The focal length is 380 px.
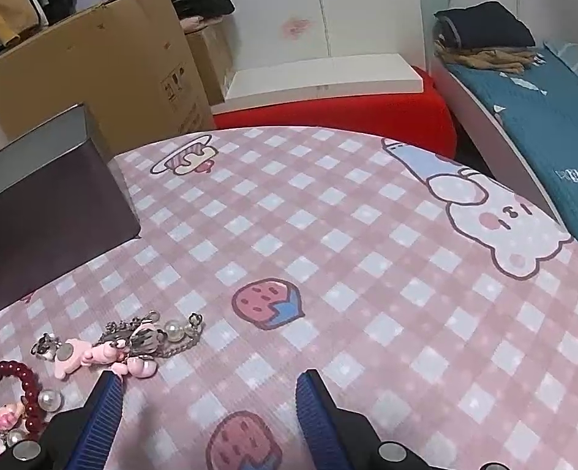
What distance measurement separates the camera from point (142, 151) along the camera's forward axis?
0.974 feet

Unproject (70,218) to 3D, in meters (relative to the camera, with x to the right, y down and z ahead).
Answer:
(-0.120, -0.012, 0.186)

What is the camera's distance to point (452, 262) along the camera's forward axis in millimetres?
167

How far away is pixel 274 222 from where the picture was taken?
0.203 metres

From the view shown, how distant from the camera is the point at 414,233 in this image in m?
0.183

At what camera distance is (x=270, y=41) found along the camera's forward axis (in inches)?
51.70

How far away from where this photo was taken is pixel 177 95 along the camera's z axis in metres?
0.844

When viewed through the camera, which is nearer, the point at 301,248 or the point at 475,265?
the point at 475,265

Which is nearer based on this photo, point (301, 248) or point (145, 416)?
point (145, 416)

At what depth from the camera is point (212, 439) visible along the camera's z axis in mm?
122

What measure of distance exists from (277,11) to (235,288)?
4.445ft

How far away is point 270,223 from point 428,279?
0.087m

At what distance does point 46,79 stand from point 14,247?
2.343 feet

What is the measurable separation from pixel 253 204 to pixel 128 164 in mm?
134

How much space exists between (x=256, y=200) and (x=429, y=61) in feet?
4.504

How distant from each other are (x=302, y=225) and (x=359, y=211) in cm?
3.2

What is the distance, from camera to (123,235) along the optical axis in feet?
0.688

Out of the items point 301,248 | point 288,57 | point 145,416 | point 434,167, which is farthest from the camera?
point 288,57

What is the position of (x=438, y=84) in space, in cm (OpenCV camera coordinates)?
(56.6, -55.3, 123.8)

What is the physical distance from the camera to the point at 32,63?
2.075 ft

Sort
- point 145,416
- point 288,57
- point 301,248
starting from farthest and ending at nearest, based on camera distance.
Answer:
1. point 288,57
2. point 301,248
3. point 145,416

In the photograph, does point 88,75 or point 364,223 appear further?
point 88,75

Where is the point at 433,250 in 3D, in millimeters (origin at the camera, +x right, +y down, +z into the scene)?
(70, 6, 174)
